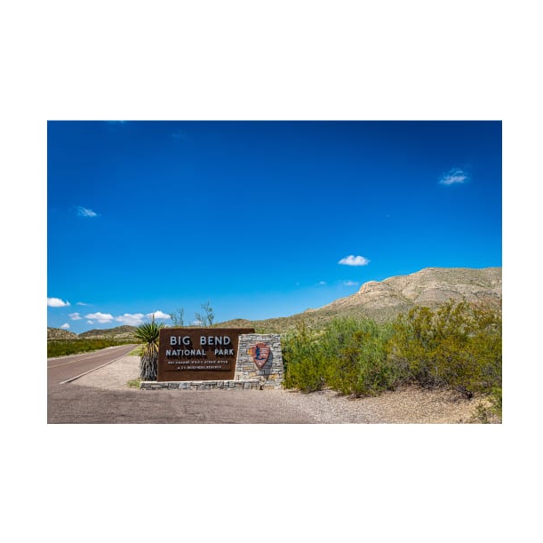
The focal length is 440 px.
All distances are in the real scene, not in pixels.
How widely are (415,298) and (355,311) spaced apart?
6125 mm

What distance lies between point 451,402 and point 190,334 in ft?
23.1

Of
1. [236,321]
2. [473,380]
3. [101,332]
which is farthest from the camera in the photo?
[101,332]

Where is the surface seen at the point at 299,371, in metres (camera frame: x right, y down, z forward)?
(0.72, 2.64, 11.52)

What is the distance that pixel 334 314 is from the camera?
41.0 metres

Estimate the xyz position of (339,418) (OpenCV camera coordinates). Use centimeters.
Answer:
(132, 287, 857)

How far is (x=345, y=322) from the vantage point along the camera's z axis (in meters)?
13.6

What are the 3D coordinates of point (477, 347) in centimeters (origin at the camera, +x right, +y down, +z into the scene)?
(406, 149, 860)

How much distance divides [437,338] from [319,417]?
130 inches

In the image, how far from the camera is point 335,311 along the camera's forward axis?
1725 inches

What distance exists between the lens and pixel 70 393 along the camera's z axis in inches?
431

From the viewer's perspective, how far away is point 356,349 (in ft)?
35.0

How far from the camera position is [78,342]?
38.5 m

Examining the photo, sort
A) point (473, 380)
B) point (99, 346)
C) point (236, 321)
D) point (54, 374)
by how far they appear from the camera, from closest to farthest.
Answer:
point (473, 380) < point (54, 374) < point (99, 346) < point (236, 321)

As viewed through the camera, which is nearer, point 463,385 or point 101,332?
point 463,385

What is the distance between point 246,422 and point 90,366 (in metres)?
12.3

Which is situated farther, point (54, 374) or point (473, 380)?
point (54, 374)

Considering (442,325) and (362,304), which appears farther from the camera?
(362,304)

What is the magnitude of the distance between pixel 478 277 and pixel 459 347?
38.0 m

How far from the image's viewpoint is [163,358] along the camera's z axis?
12.3 metres

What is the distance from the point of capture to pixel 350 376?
9977 millimetres

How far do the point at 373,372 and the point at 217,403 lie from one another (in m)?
3.63

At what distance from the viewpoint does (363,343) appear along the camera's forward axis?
11.0 metres
